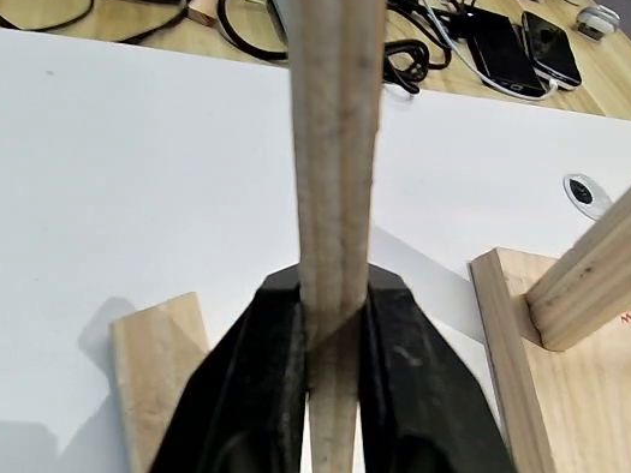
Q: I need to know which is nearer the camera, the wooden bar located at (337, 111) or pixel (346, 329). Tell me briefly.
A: the wooden bar located at (337, 111)
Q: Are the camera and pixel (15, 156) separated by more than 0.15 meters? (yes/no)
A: Yes
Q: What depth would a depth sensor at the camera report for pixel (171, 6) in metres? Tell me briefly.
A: Roughly 0.329 meters from the viewpoint.
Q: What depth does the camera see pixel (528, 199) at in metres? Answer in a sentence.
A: Its depth is about 0.321 meters.
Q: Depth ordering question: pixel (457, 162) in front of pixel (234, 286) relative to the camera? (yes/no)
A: No
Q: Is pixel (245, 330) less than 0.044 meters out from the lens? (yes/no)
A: No
